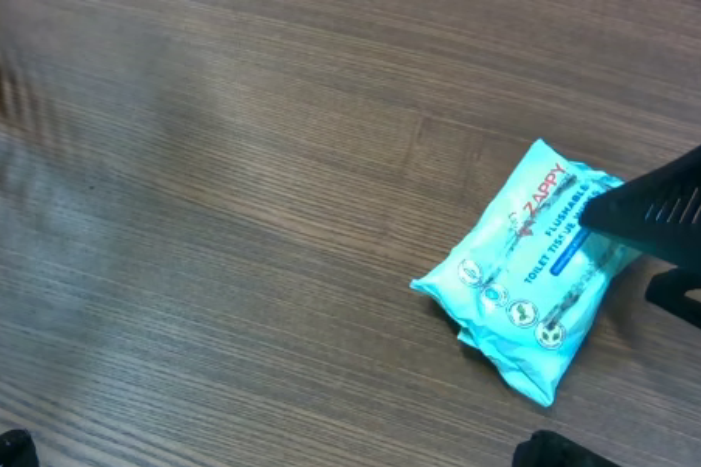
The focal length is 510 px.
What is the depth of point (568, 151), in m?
0.296
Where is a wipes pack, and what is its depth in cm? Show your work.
Location: (520, 281)
Edge pixels: (486, 213), (596, 310)
Size in the image = √((596 − 486)² + (310 − 213)²) = 147 px
Physical size ≈ 6.8 cm
Depth = focal length × physical size ÷ size in the image = 510 × 6.8 ÷ 147 = 23.6 cm
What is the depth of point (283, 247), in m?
0.276
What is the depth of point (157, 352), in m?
0.257
